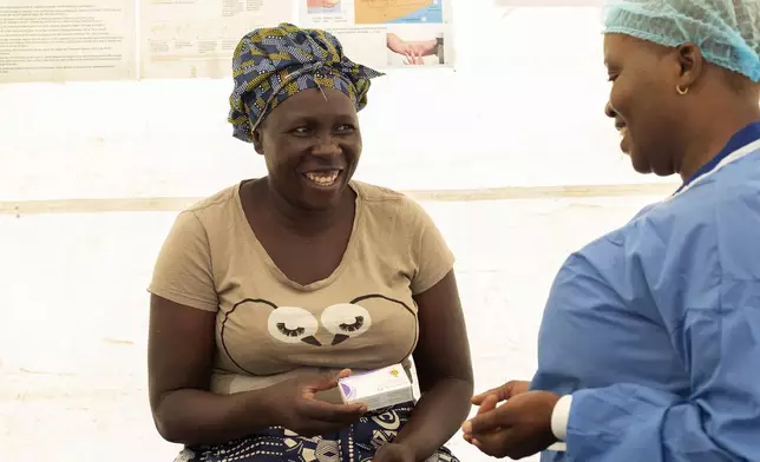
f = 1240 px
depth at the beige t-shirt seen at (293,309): 2.00 m
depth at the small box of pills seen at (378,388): 1.88 m
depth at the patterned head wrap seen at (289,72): 2.03 m
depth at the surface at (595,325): 1.61 m
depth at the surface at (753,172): 1.55 m
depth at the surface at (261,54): 2.04 m
